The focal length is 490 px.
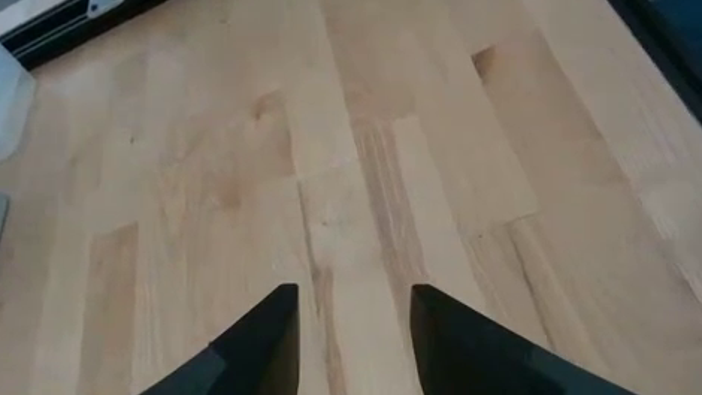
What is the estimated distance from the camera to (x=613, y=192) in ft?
0.909

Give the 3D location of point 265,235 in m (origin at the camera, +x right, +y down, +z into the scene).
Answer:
(-0.061, 0.027, 0.336)

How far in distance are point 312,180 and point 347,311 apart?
103 millimetres

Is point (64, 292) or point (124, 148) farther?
point (124, 148)

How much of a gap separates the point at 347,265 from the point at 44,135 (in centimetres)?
39.1

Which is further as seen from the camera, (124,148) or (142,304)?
(124,148)

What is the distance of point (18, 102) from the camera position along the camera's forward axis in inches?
20.22

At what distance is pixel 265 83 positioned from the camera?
1.359 ft

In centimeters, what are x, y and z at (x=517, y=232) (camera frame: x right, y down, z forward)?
(9.4, 2.0, 28.2)

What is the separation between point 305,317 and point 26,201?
336mm

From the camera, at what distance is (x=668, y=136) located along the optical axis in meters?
0.283

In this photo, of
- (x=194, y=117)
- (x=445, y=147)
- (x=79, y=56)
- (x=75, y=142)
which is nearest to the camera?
(x=445, y=147)

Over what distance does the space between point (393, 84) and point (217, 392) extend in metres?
0.329

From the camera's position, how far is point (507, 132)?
1.039ft

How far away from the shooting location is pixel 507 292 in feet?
0.877

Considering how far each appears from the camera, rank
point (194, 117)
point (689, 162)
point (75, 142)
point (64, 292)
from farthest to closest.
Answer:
point (75, 142)
point (194, 117)
point (64, 292)
point (689, 162)

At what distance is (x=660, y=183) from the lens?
27.2cm

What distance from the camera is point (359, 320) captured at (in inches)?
11.20

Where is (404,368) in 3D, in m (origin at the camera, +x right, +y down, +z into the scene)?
(0.029, 0.094, 0.263)

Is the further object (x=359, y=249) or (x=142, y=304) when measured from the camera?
(x=142, y=304)

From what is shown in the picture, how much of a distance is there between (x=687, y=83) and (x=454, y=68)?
0.136 metres

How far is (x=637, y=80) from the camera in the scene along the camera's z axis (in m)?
0.306

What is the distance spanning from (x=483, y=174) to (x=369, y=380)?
0.142m
